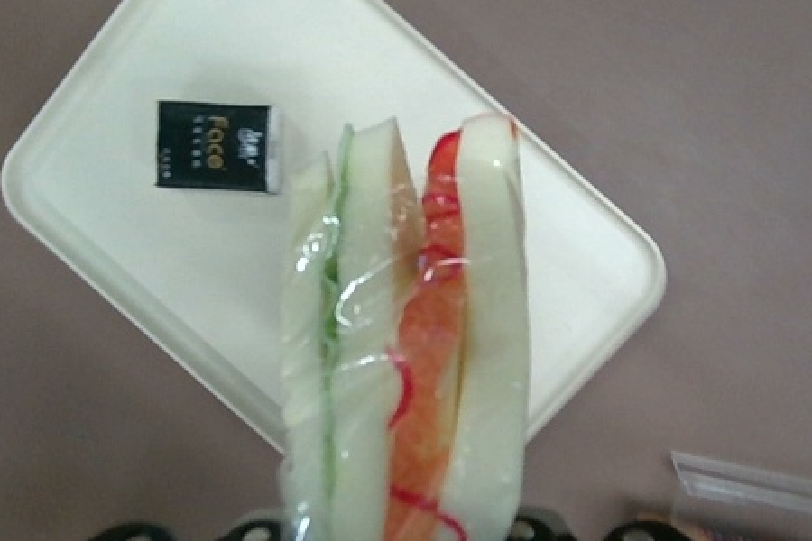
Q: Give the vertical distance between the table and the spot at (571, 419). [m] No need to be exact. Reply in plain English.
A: Its height is 0.00 m.
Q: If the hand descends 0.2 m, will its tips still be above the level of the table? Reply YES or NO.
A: YES
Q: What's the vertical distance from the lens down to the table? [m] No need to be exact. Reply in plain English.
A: It's 0.45 m up.
